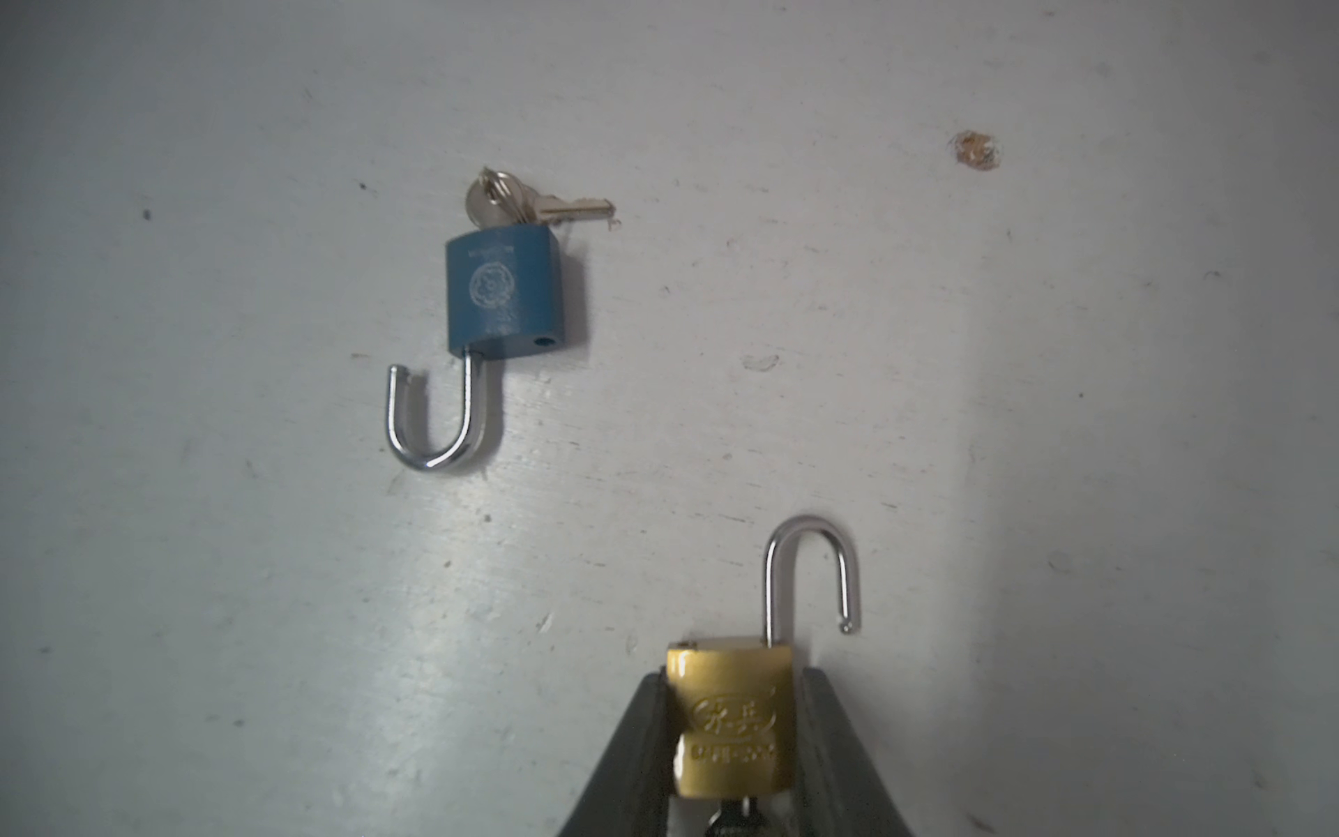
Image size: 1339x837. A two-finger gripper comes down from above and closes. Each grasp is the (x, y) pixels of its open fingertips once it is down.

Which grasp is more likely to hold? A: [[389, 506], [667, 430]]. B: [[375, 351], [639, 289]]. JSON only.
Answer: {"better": "B", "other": "misses"}

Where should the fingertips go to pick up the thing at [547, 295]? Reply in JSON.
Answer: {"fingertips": [[418, 333], [598, 292]]}

